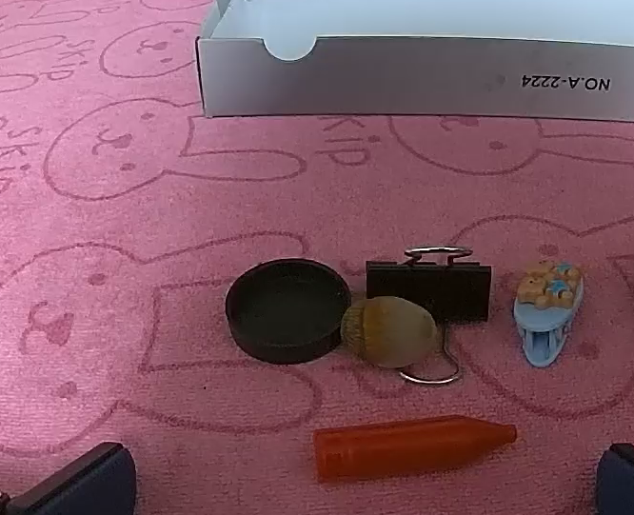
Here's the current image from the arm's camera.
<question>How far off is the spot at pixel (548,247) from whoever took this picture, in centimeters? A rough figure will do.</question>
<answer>21</answer>
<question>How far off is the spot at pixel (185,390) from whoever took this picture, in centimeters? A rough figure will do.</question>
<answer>17</answer>
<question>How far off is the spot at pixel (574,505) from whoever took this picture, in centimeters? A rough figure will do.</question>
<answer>14</answer>
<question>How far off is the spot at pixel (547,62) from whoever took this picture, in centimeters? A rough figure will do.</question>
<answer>26</answer>
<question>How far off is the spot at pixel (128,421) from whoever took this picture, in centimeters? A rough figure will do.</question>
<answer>17</answer>
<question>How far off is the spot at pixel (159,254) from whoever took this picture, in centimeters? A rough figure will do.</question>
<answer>22</answer>
